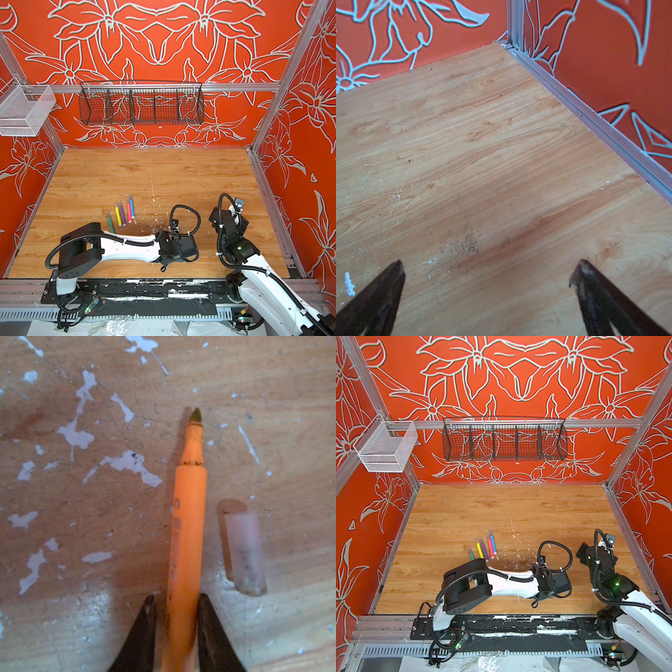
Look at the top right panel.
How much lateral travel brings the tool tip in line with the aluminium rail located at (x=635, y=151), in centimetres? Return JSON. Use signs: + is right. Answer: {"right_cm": 25.7}
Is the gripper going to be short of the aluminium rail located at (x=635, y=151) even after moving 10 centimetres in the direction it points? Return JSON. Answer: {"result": true}
